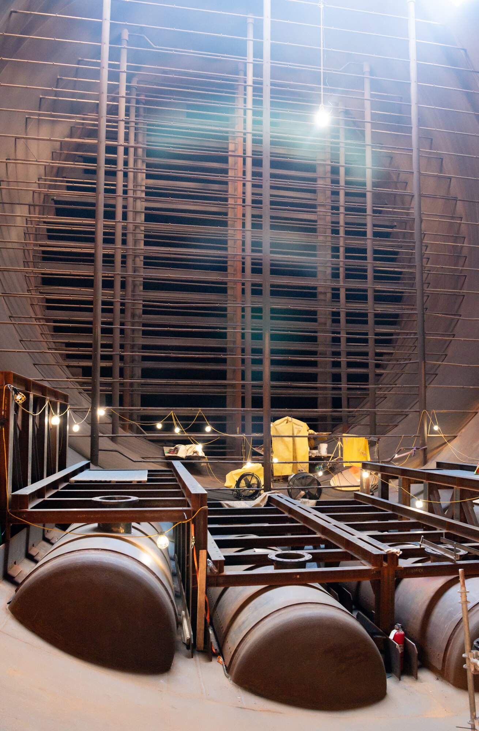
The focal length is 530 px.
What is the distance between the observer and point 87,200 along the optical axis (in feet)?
47.8

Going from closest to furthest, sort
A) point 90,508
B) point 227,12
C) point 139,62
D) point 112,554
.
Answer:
point 112,554
point 90,508
point 227,12
point 139,62

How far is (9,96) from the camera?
34.7 feet

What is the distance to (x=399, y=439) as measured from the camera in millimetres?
12469

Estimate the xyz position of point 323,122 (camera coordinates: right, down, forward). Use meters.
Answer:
(1.47, -4.26, 9.35)

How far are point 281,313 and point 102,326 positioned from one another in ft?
23.6

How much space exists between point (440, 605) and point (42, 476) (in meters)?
3.72

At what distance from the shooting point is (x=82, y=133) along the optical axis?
15.0 m

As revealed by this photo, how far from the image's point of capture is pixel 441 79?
13188mm

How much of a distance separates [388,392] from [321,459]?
245cm

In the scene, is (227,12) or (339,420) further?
(339,420)

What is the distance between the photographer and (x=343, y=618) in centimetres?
325

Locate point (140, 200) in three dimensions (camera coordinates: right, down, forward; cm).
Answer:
(-260, -437, 1407)

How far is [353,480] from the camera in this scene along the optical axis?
1061 centimetres

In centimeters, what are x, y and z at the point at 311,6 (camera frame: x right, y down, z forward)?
(194, -965, 1432)

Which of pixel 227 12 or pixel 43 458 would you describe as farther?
pixel 227 12

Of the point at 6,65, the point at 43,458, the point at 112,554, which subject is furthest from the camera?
the point at 6,65

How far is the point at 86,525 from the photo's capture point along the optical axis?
15.0 ft

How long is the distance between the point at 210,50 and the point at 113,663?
16326mm

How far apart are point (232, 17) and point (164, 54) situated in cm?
210

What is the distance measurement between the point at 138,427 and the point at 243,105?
9.00m

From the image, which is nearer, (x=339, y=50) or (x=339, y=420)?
(x=339, y=50)

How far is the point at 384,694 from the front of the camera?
327 centimetres
